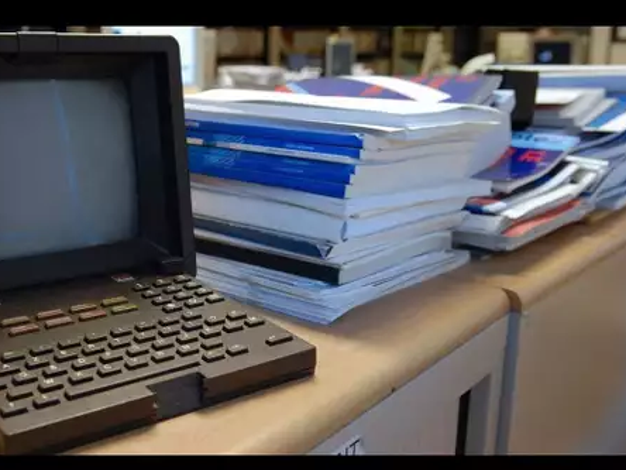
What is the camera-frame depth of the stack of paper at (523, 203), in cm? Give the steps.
Opposite edges: (454, 242), (609, 163)
Real span parallel to the image plane ~ 20.0 cm
Span in the image = sqrt((609 - 454)**2 + (242 - 163)**2) = 174 px
Focal length ~ 810 px
Depth = focal length * real span / span in the image = 810 * 20.0 / 174 = 93.1 cm
